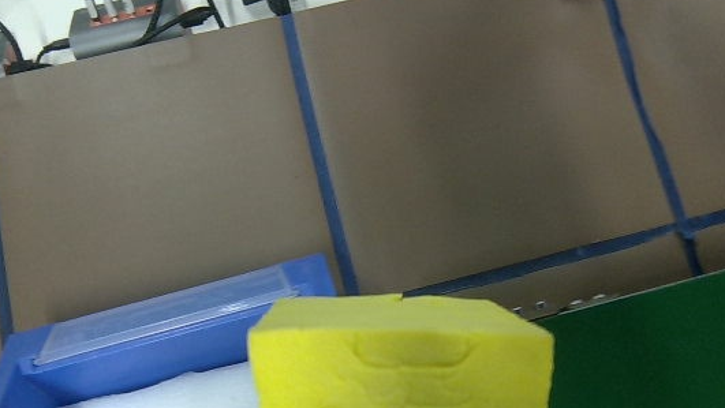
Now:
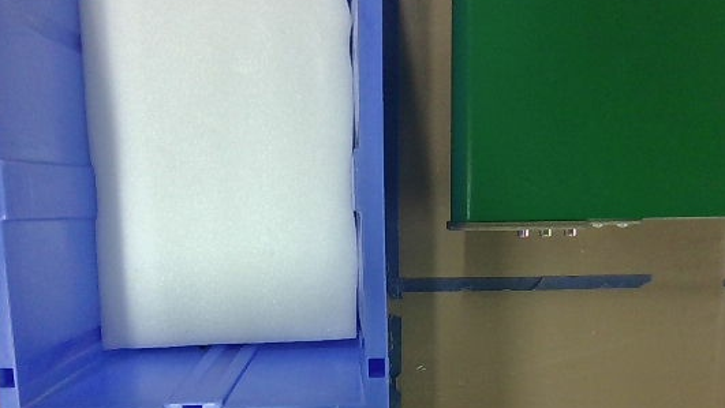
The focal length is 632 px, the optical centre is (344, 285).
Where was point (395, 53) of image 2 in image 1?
hidden
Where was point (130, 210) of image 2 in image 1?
out of view
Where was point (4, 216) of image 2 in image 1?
out of view
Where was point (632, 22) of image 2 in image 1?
hidden
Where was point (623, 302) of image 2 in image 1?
out of view
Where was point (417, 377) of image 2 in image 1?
out of view
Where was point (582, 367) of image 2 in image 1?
out of view
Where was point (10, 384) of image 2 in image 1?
out of view
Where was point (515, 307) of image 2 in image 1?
out of view
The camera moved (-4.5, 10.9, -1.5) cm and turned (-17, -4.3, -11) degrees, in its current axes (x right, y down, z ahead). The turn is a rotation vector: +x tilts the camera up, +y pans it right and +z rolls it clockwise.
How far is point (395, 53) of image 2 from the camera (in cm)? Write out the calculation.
Same point in image 1: hidden, so can't triangulate
Estimated depth ≈ 43.1 cm
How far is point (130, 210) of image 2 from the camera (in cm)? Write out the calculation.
Same point in image 1: out of view, so can't triangulate
Estimated depth ≈ 42.1 cm
